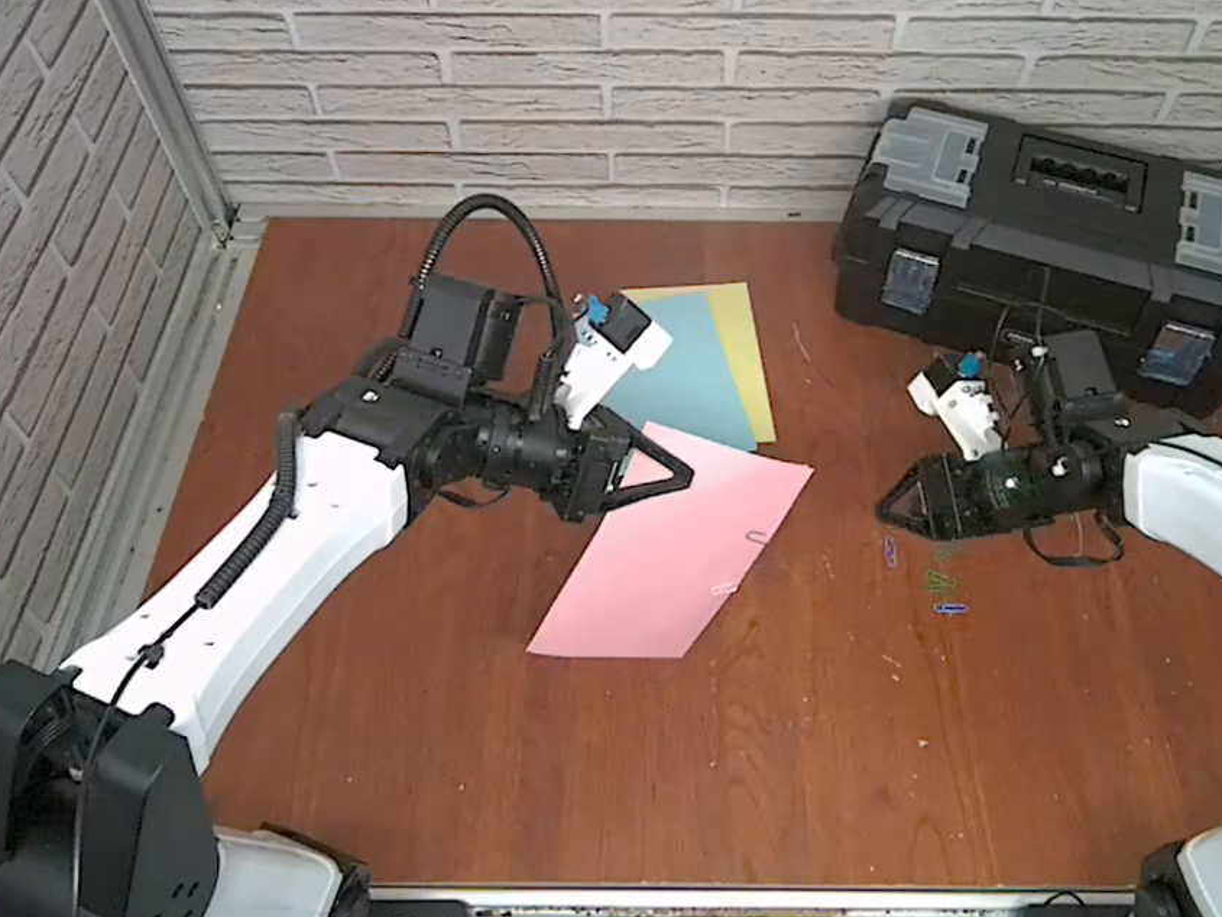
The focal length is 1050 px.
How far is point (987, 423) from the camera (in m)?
0.841
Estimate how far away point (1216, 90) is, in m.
1.136
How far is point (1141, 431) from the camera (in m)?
0.677
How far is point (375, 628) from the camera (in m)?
0.922
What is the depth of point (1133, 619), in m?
0.922
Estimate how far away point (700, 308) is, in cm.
116.3
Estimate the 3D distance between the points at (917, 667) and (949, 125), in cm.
52.9
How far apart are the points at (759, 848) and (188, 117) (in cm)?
93.1
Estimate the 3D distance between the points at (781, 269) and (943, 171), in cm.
23.3
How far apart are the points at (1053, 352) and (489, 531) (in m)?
0.530
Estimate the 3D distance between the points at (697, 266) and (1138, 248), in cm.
45.7
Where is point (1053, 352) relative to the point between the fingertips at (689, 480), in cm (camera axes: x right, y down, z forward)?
26.0, -9.2, 0.2
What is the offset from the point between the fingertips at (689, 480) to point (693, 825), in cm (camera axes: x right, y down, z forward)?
0.5, 28.0, 7.2
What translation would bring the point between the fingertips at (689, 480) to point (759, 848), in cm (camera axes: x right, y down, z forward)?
5.6, 29.2, 6.1
